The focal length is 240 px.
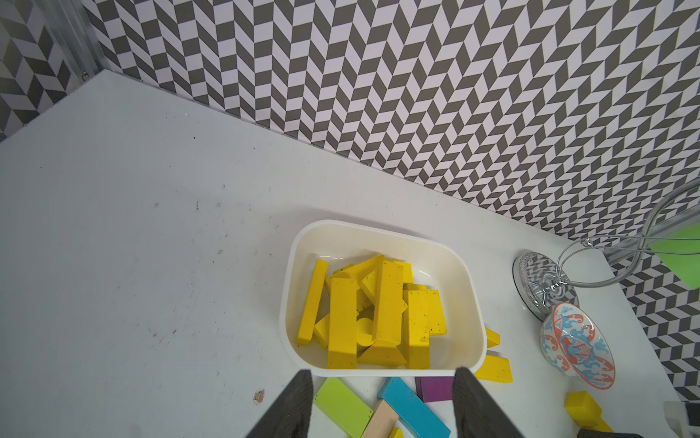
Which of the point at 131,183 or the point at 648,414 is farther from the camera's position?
the point at 648,414

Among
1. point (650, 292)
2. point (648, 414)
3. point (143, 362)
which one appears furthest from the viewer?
point (650, 292)

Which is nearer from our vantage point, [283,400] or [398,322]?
[283,400]

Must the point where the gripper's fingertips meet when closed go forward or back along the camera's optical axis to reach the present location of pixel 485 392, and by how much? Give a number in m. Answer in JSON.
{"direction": "back", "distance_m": 0.017}

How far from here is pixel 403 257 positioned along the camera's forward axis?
380 millimetres

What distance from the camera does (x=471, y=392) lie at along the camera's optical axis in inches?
3.02

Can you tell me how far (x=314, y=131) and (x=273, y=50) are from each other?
0.420 feet

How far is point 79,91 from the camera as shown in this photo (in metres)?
0.333

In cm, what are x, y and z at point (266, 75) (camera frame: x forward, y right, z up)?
(38.3, -16.1, 23.2)

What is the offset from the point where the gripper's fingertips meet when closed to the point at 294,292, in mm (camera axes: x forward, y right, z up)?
(186, -86, -14)

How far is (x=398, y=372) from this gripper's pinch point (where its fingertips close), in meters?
0.183

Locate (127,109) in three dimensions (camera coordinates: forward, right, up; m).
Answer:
(0.346, -0.341, 0.164)

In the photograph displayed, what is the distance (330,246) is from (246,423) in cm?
20.0

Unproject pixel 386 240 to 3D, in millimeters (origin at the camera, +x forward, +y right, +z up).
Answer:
(348, 24, -10)

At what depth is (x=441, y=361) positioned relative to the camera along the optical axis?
1.076 feet

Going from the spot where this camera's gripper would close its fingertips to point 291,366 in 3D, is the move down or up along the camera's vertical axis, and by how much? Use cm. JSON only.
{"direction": "down", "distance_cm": 8.8}

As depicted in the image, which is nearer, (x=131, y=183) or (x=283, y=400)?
(x=283, y=400)

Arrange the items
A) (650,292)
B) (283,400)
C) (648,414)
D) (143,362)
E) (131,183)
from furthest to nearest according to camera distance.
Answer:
(650,292) > (648,414) > (131,183) > (143,362) > (283,400)

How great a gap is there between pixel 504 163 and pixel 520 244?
184 mm

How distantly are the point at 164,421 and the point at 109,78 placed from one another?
1.434ft

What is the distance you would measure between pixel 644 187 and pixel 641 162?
8.1cm

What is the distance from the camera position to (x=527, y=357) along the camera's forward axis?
0.406 metres

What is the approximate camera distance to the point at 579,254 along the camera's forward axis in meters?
0.648

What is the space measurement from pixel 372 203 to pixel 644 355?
0.666 m

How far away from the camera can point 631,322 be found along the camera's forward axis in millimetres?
577

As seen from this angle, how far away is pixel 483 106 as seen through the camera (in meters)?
0.415

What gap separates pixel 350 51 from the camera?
0.357 meters
